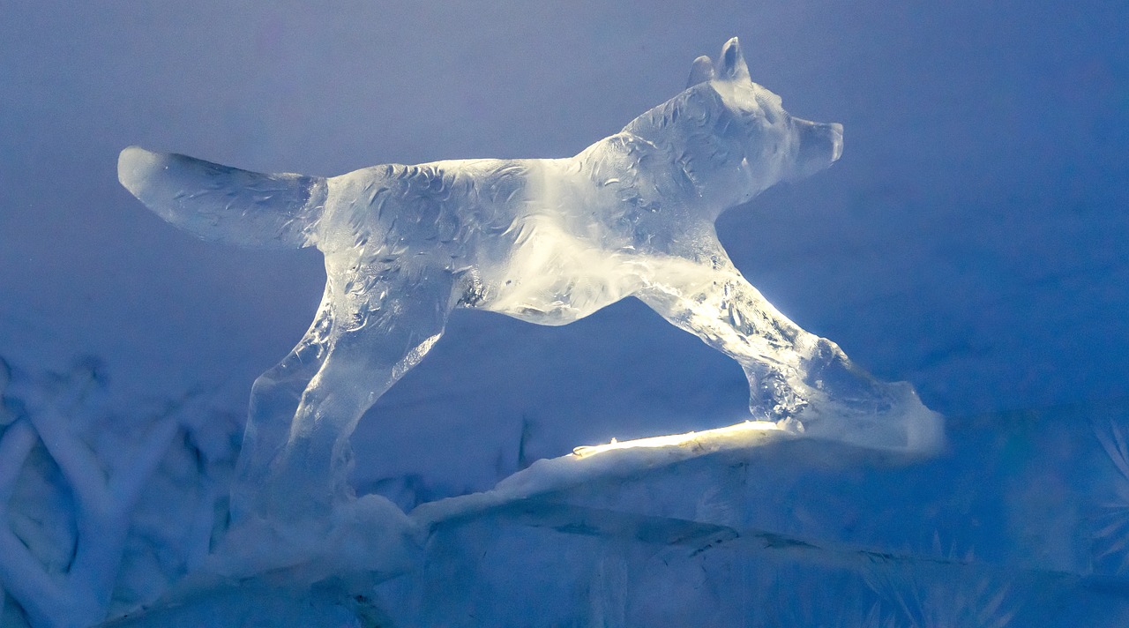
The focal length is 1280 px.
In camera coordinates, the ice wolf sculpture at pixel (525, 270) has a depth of 2.25 metres.
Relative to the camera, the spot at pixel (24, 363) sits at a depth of 2.55 metres.
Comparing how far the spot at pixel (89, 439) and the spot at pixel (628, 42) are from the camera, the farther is the spot at pixel (628, 42).
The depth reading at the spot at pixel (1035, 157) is 3.03 metres.
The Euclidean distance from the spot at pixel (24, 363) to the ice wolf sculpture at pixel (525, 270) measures 1.06 metres.
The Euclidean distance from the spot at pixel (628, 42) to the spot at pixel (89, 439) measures 1.55 metres.
